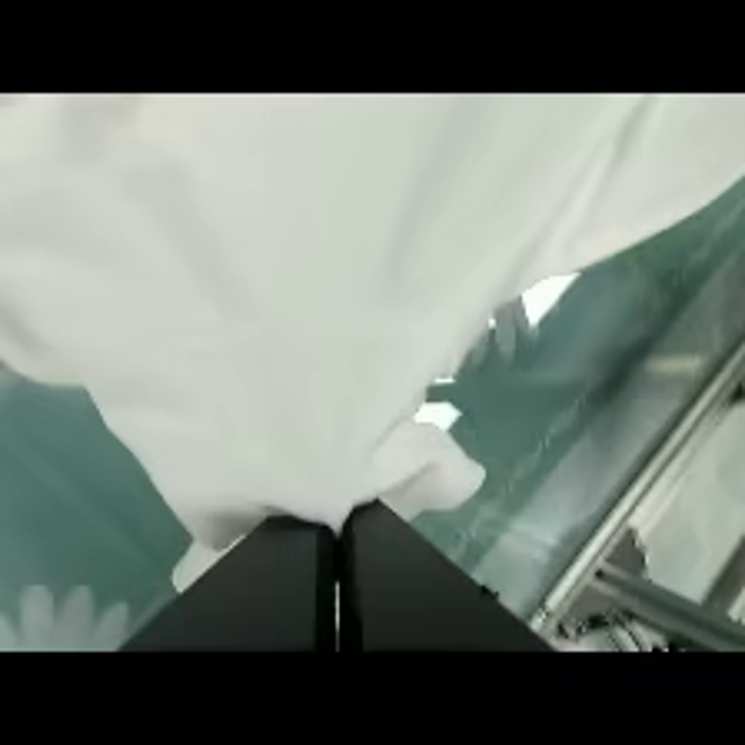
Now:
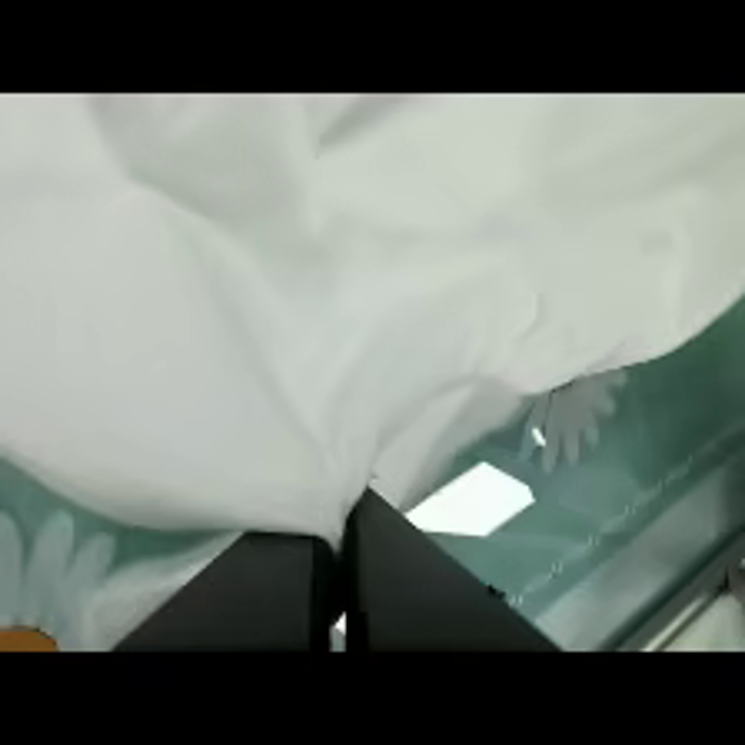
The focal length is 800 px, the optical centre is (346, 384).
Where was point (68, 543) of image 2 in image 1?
[49, 604]
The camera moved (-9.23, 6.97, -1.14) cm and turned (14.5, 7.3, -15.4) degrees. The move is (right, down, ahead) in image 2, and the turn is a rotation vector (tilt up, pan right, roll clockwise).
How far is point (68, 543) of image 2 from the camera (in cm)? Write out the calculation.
Match in image 1: (49, 604)
Lens distortion: small
Corrected for the turn = (49, 604) rotated by (-14.5, -7.3, 15.4) degrees = (-198, 743)
Disparity in x = -198 - 68 = -266 px
Pixels from centre = -198 - 346 = -544 px
Depth = (focal length * move right - pixels from centre * move ahead) / disparity = (800 * (-9.23) - (-544) * (-1.14)) / (-266) = (-7384 - 620.16) / (-266) = -8004.16 / (-266) = 30.1 cm
